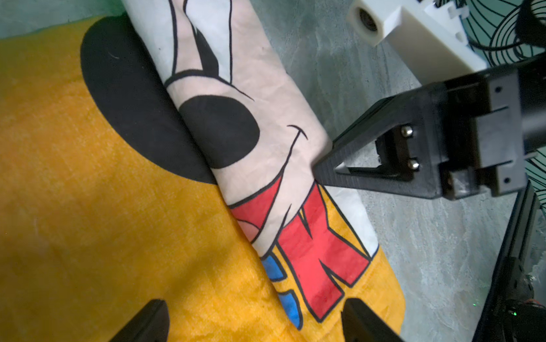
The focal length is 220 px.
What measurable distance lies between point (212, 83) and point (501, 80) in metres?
0.159

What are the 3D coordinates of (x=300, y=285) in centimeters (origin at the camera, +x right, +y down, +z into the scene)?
(1.8, 7.3, 14.8)

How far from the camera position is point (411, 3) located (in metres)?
0.152

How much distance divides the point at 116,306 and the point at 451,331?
1.145 feet

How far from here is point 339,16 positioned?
27.8 centimetres

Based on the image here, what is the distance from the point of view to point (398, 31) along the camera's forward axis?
0.544 ft

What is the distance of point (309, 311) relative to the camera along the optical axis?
14.8 cm

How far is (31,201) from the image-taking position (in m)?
0.104

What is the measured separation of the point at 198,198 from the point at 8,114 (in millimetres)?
106

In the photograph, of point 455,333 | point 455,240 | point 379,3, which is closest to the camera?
point 379,3

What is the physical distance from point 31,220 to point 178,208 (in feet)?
0.237

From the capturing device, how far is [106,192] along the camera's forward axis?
12.0 centimetres

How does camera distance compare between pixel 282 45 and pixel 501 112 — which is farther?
pixel 282 45

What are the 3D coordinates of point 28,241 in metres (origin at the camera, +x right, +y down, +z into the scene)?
(-0.125, 0.034, 0.101)

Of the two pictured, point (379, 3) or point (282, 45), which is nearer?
point (379, 3)

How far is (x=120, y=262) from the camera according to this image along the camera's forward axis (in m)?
0.118

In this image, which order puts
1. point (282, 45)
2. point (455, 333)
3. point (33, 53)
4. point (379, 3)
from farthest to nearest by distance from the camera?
point (455, 333) > point (282, 45) > point (379, 3) > point (33, 53)

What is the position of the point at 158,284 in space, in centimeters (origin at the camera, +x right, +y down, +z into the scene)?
(-6.9, 6.4, 12.5)

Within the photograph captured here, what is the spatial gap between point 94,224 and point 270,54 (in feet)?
0.502

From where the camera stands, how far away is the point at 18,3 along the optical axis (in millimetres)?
122

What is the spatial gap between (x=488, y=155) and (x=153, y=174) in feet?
0.647

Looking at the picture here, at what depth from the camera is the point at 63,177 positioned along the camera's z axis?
0.367 ft
